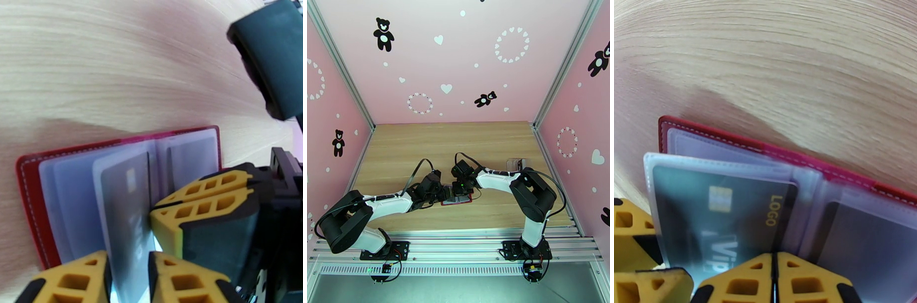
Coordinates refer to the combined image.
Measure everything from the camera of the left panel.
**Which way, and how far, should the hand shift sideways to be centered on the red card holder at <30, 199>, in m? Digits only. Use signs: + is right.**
-0.045

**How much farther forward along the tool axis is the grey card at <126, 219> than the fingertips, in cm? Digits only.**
1.9

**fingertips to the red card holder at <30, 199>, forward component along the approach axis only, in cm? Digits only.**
0.9

